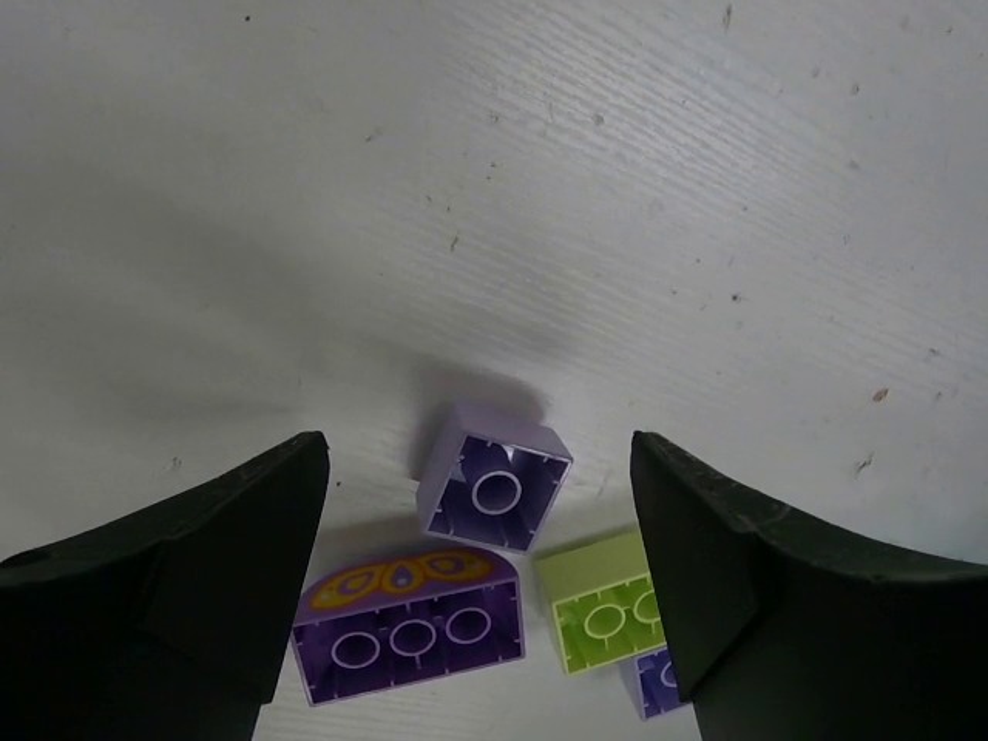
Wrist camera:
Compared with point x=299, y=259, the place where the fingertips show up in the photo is lower.
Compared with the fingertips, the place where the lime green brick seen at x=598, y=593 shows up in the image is lower.
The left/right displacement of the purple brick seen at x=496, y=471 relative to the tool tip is 0.2 inches right.
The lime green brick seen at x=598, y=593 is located 2.7 inches from the end effector's fingertips.
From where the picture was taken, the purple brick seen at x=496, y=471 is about 6.1 inches away.
